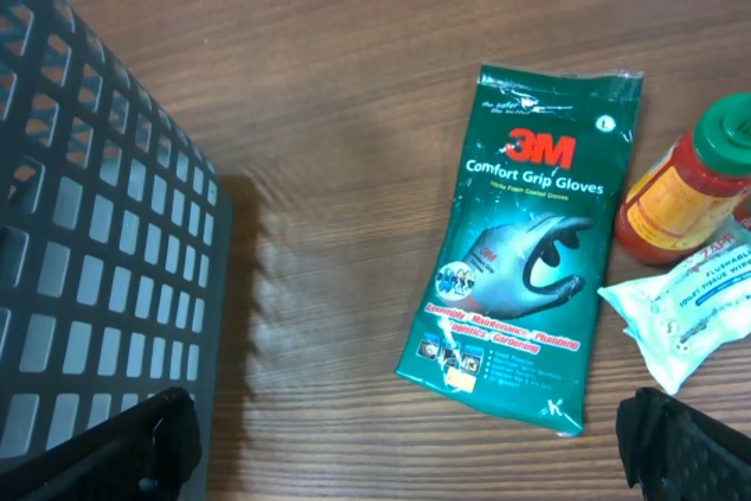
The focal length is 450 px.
### A gripper heading camera-left to come level with the bottle at column 709, row 171 halts here. Which error is this, overshot or stopped short?
overshot

### As the camera sees it, are both 'the gripper isn't left of the green ribbed lid' and 'the green ribbed lid isn't right of the gripper' true?
no

